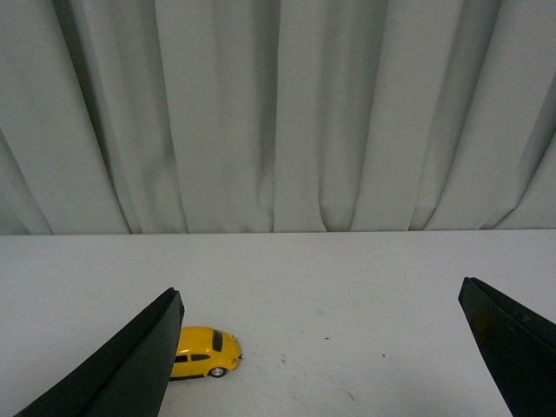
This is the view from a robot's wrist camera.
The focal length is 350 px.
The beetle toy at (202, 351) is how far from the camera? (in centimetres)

34.6 cm

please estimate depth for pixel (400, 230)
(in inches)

22.5 in

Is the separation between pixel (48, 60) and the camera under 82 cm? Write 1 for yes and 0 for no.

1

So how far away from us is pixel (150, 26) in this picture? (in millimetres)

404 mm

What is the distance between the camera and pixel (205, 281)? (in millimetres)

487 mm

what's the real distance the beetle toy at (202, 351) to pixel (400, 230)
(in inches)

14.8 in

